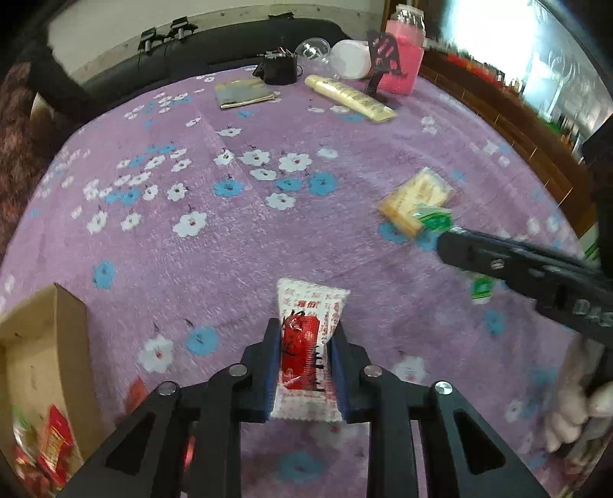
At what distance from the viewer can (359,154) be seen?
0.205 meters

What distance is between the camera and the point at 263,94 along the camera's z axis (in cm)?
27.3

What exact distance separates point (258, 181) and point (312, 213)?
54mm

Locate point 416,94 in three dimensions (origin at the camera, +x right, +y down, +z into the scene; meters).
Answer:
(0.213, -0.320, 0.319)

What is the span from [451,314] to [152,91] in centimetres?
62.3

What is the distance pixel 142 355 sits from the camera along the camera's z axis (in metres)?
0.112

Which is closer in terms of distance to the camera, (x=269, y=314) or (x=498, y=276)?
(x=498, y=276)

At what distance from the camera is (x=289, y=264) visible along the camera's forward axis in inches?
5.75

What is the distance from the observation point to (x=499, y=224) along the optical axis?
0.575 ft

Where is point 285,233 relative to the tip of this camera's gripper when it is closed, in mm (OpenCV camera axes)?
(-12, -55, 26)

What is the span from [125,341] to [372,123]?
1.066 feet

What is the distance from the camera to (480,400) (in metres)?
0.102

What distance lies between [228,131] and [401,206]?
19.5 cm

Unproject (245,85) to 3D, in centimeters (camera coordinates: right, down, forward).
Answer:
(-9.3, -29.0, 29.2)

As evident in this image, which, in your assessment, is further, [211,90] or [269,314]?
[211,90]

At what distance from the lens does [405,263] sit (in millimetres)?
151

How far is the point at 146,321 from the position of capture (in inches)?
4.82

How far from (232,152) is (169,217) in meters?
0.088

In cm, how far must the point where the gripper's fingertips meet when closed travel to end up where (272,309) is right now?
1.9

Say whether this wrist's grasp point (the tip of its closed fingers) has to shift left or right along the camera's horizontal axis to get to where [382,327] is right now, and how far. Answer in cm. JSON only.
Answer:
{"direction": "right", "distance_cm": 4.7}

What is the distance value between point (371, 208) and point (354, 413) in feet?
0.478

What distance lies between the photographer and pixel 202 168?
187 mm

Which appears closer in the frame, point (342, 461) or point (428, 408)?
point (428, 408)

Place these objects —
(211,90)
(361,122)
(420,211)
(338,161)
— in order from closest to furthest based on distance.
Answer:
(420,211) < (338,161) < (361,122) < (211,90)

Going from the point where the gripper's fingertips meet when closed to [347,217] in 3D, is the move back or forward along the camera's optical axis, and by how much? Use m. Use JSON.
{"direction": "forward", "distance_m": 0.036}

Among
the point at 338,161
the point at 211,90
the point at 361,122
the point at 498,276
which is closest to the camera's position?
the point at 498,276

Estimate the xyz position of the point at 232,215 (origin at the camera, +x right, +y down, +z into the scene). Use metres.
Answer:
(-0.051, -0.035, 0.162)
